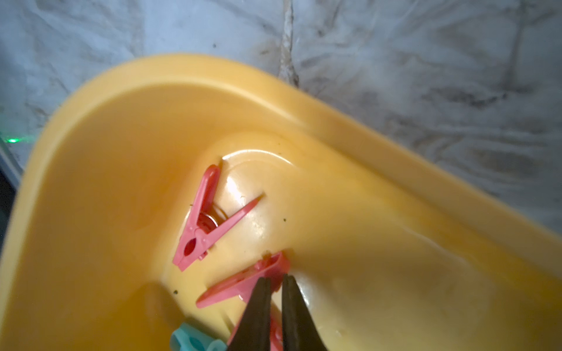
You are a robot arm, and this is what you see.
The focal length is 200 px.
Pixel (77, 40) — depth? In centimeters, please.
11.7 cm
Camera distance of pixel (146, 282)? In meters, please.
0.114 m
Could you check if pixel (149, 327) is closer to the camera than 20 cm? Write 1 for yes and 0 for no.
1
